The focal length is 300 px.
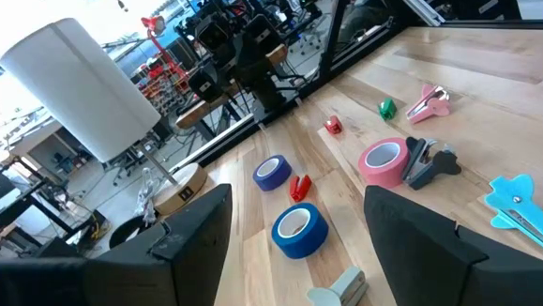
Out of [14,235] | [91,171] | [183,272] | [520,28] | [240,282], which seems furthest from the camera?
[91,171]

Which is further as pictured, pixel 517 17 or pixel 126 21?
pixel 126 21

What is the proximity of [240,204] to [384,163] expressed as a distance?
0.859ft

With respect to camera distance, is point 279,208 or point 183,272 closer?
point 183,272

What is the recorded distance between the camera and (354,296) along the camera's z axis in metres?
0.25

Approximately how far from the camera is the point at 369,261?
28.0 centimetres

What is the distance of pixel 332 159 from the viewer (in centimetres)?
45.7

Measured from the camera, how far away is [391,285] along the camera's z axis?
9.0 cm

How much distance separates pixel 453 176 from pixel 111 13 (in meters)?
4.86

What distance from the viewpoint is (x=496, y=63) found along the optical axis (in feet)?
1.31

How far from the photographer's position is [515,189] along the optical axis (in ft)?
0.70

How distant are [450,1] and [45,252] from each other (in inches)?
144.73

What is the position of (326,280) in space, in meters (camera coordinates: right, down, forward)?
(0.053, 0.123, 0.292)

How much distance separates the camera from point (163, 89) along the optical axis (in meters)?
4.71

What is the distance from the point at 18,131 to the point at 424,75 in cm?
516.2

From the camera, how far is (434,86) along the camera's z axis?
0.42m

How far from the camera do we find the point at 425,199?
0.972ft

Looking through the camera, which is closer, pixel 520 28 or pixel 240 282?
pixel 240 282

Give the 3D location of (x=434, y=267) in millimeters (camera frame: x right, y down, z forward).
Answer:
(38, 26, 70)

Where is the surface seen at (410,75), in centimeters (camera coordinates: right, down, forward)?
(23.8, -13.3, 51.5)

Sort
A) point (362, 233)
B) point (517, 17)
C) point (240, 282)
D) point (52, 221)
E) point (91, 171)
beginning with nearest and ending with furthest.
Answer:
1. point (362, 233)
2. point (240, 282)
3. point (517, 17)
4. point (52, 221)
5. point (91, 171)

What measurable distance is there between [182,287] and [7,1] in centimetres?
542.6

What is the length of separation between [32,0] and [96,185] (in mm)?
2609
